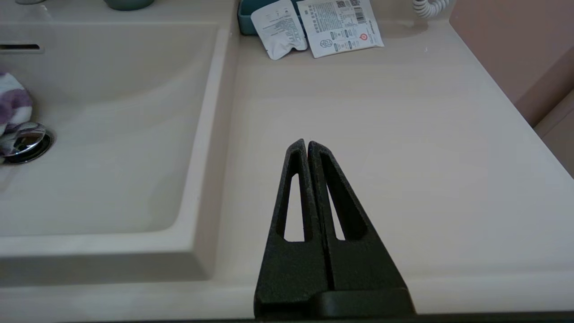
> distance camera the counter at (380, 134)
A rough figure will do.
~34 cm.
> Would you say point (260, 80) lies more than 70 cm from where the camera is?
No.
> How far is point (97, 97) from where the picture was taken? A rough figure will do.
~44 cm.
